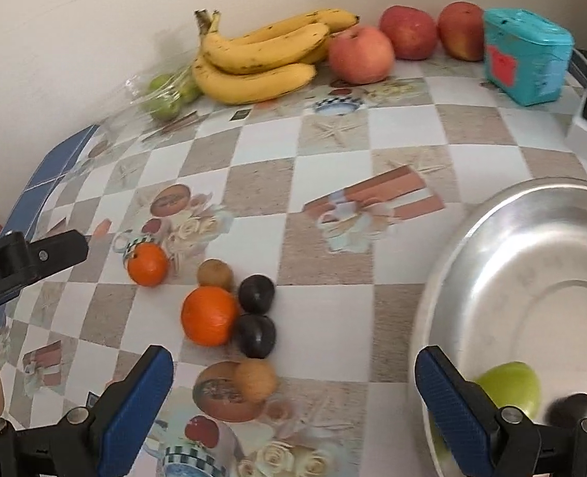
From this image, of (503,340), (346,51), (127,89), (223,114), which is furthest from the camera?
(127,89)

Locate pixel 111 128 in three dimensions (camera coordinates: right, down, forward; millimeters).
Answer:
(-302, -189, 448)

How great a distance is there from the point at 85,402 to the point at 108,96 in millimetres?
580

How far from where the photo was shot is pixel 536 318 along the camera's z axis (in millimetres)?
150

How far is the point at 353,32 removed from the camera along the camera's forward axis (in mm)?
295

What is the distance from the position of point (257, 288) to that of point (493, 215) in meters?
0.15

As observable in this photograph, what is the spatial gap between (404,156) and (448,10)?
0.783 feet

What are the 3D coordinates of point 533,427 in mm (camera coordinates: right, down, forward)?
(63, 48, 54)

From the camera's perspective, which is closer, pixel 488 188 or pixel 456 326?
pixel 456 326

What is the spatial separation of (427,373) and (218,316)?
0.13 m

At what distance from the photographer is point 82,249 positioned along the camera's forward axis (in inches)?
6.05

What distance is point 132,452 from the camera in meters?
0.07

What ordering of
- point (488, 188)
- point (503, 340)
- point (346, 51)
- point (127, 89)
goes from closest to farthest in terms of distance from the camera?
1. point (503, 340)
2. point (488, 188)
3. point (346, 51)
4. point (127, 89)

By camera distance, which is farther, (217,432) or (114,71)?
(114,71)

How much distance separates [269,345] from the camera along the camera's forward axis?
18.4 centimetres

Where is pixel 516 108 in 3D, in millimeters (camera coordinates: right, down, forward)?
(225, -137, 246)

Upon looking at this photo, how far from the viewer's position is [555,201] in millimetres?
160

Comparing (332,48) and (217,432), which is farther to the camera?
(332,48)

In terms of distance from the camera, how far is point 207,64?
370mm

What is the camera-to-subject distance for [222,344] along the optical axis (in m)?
0.20

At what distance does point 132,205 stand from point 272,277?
21.4cm

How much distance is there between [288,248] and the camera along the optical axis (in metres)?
0.23

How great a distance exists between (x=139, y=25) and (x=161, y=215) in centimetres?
38.2
